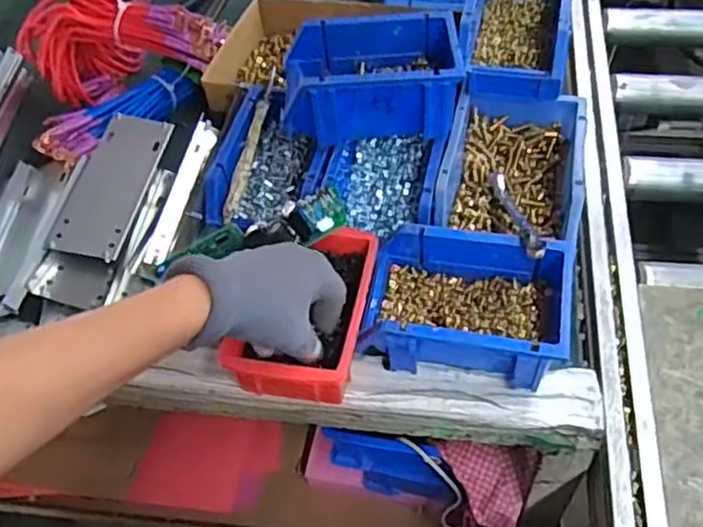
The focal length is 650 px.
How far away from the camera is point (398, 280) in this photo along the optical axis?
54.9cm

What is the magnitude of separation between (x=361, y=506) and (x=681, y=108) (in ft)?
2.13

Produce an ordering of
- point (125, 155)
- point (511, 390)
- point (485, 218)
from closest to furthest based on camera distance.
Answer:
point (511, 390) → point (485, 218) → point (125, 155)

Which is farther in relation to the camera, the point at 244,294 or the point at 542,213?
the point at 542,213

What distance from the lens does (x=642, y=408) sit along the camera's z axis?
516 mm

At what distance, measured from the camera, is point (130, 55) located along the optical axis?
0.80m

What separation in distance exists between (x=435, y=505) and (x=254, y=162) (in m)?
0.48

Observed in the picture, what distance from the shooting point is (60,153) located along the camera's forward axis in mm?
683

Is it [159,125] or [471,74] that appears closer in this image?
[471,74]

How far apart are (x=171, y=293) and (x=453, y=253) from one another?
0.838ft

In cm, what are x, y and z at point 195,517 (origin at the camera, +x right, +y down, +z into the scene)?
(-20.3, 33.3, 86.3)

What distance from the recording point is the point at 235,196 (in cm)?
60.1

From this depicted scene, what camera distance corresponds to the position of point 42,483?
2.996ft

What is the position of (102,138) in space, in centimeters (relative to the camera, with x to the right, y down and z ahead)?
(-25.2, -12.7, 67.6)

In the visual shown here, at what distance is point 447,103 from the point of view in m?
0.55

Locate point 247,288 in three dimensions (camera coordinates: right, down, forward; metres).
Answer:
(-0.066, 0.016, 0.416)

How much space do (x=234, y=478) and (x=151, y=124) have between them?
0.47m

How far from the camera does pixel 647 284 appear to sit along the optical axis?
0.60 meters

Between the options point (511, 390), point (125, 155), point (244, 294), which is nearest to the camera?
point (244, 294)

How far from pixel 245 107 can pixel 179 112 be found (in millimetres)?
145

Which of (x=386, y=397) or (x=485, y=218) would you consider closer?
(x=386, y=397)

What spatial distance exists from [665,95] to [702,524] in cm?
52.7

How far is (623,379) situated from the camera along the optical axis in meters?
0.53
